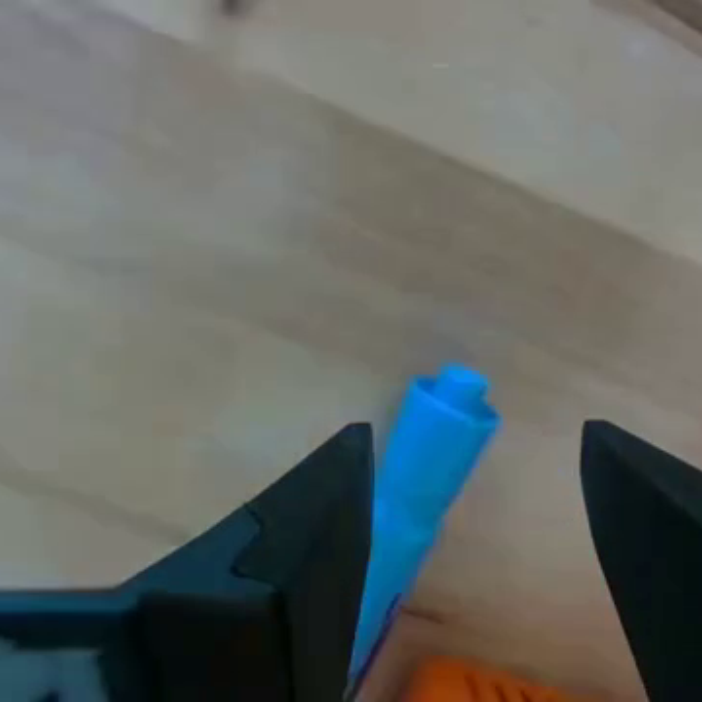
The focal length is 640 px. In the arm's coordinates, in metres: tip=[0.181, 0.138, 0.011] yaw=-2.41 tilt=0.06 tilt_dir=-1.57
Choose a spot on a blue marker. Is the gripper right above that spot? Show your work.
Blue marker: at (447, 420)
Spot straight below the gripper: (476, 406)
Offset right in the image ≈ -0.006 m
Offset up in the image ≈ -0.002 m
Image right, in the arm's axes = (cos(yaw), sin(yaw)) = (cos(-2.41), sin(-2.41)) = (-0.744, -0.668)
Image up, in the arm's axes = (-sin(yaw), cos(yaw)) = (0.668, -0.744)
Move = offset right × image right + offset up × image up = -0.006 × (-0.744, -0.668) + (-0.002) × (0.668, -0.744) = (0.003, 0.005) m
New position = tip + move = (0.181, 0.138) + (0.003, 0.005) = (0.184, 0.143) m
Length of the move = √(0.003² + 0.005²) = 0.006 m
Lined up (within 0.02 m)? 0.006 < 0.02, so yes
